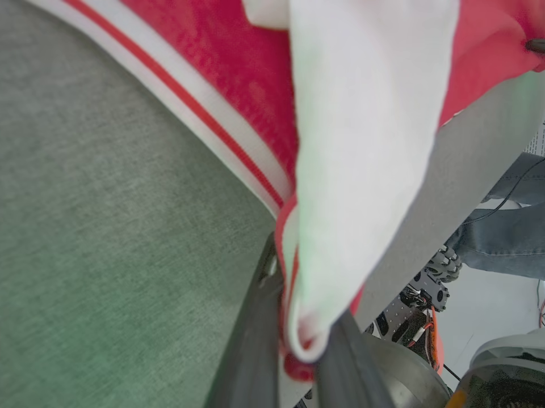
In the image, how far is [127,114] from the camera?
0.095 meters

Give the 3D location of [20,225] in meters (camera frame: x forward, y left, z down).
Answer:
(0.087, 0.076, 0.006)

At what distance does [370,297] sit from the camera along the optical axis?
0.546 feet

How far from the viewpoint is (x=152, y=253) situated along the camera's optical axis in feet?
0.340

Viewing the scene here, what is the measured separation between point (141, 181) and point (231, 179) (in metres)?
0.032

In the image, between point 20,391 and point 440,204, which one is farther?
point 440,204

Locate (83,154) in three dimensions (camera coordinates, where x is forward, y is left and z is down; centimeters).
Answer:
(9.2, 6.0, -1.6)

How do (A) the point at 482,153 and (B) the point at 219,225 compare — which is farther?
(A) the point at 482,153

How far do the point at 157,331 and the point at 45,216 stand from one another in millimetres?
55

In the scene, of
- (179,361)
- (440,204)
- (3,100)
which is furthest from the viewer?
(440,204)

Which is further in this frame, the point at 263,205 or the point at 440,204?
the point at 440,204

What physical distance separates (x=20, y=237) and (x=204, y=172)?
2.32 inches

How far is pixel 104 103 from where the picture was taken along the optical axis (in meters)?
0.093

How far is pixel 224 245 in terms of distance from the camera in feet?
0.376

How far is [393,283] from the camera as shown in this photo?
0.176 metres

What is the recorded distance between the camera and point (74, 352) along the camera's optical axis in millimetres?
97

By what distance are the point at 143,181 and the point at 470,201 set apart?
0.229 metres

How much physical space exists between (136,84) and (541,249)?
2.483 feet

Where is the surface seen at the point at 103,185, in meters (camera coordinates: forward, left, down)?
(0.095, 0.056, -0.006)

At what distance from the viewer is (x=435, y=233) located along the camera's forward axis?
0.190 m

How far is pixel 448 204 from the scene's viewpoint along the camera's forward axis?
0.191m

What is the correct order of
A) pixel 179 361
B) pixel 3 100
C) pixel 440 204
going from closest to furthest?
pixel 3 100 < pixel 179 361 < pixel 440 204

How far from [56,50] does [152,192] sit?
5.2 centimetres
